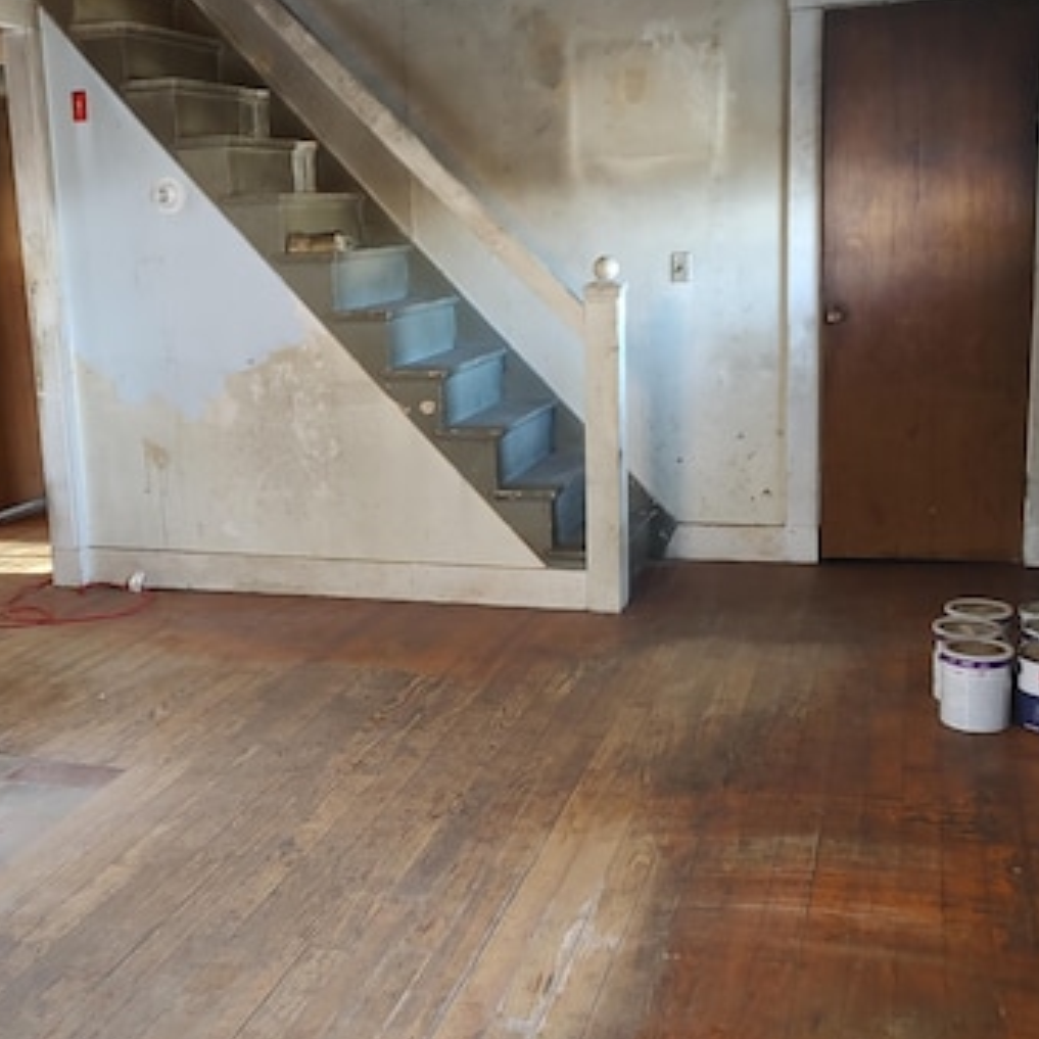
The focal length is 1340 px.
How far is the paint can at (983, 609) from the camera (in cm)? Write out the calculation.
Opposite edges: (942, 606), (1015, 614)
Real size ≈ 21.1 cm
Size in the image = √((1015 - 942)² + (614 - 606)²) = 73 px
Depth = focal length × real size / size in the image = 1340 × 21.1 / 73 = 387.3 cm
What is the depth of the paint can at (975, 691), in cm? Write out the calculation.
Opposite edges: (975, 638), (975, 734)
Real size ≈ 25.7 cm
Size in the image = 734 - 638 = 96 px
Depth = focal length × real size / size in the image = 1340 × 25.7 / 96 = 358.7 cm
